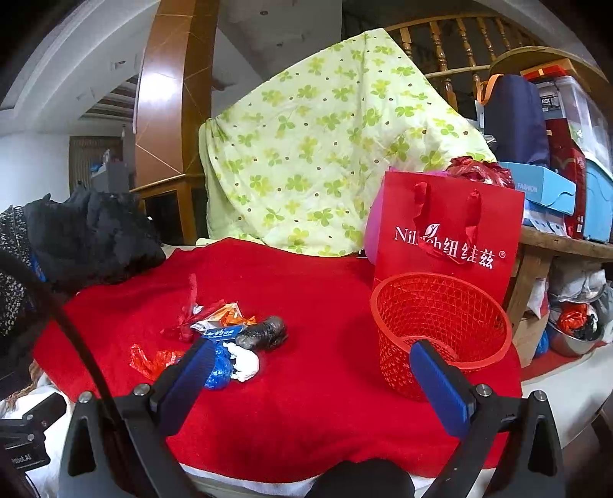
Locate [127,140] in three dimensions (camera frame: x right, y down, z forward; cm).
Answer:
(-348.1, -248.0, 294.2)

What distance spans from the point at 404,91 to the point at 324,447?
4.023ft

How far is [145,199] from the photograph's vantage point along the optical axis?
1.08 meters

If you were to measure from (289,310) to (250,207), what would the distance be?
71.0 centimetres

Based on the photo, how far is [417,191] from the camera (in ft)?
1.50

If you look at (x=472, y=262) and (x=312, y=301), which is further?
(x=312, y=301)

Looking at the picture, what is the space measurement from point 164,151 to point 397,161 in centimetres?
117.6

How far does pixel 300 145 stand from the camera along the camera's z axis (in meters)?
1.12

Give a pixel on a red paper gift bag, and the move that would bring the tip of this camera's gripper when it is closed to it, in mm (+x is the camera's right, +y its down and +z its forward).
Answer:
(448, 238), offset (297, -106, 315)

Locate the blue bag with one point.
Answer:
[219, 366]

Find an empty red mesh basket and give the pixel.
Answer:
(440,329)

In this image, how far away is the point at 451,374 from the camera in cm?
7.6

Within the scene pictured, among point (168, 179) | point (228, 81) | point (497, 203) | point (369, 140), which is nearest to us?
point (497, 203)

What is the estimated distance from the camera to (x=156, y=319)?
22.04 inches

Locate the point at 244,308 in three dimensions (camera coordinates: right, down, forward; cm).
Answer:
(-17.7, 10.3, 61.2)

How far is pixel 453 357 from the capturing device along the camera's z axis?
38.1cm

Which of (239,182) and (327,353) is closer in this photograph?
(327,353)

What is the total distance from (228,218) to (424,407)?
4.156 feet

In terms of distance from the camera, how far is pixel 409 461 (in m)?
0.21

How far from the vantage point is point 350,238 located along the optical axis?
1101 mm
